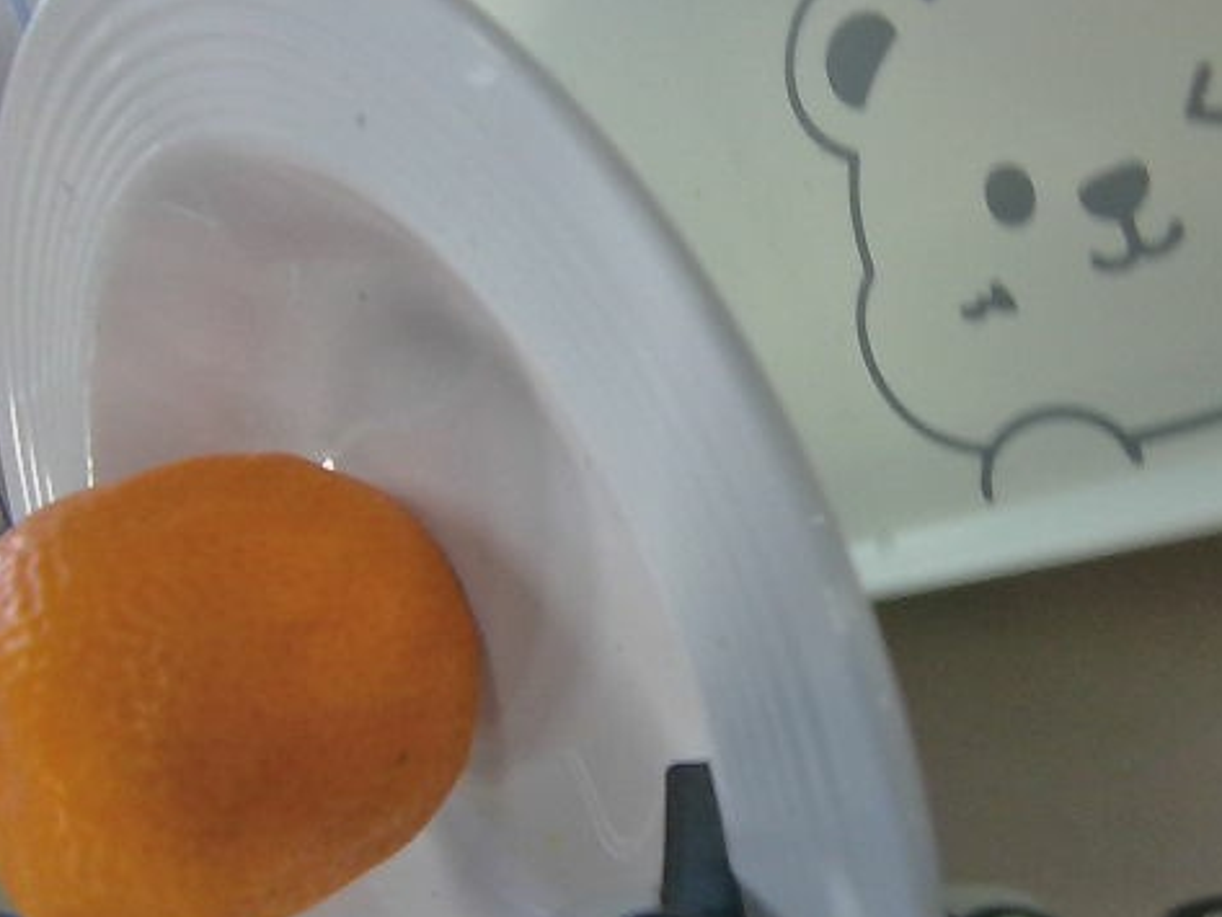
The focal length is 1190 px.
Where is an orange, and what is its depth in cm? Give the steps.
Pixel: (213, 680)
Edges: (145, 475), (286, 915)
Span in pixels = sqrt((286 - 145)^2 + (915 - 475)^2) = 462 px
True span ≈ 6.2 cm
Distance from the camera = focal length * true span / span in pixels = 1190 * 6.2 / 462 = 16.0 cm
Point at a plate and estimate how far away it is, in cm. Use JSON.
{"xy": [300, 215], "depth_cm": 16.3}
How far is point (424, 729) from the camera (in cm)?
16.9
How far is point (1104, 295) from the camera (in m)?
0.198
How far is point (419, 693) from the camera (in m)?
0.169
